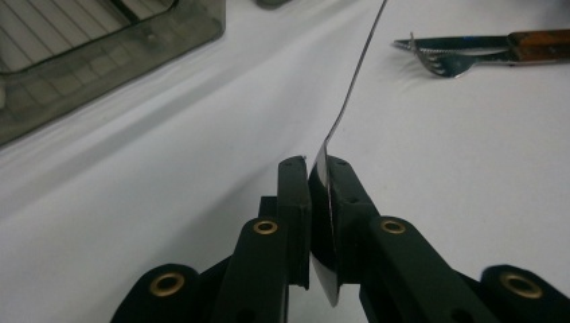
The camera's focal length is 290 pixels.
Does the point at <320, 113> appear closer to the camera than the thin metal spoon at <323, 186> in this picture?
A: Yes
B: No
B
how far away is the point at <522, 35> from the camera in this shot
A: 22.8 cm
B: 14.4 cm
A
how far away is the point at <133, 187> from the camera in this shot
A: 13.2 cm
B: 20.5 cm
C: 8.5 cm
A
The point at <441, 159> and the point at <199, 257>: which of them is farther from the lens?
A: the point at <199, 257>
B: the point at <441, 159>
B
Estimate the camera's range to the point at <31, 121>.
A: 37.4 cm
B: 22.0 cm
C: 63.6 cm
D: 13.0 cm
D
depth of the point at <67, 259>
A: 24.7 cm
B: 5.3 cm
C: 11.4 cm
C
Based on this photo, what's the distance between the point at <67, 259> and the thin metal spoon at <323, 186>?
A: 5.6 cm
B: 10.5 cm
B
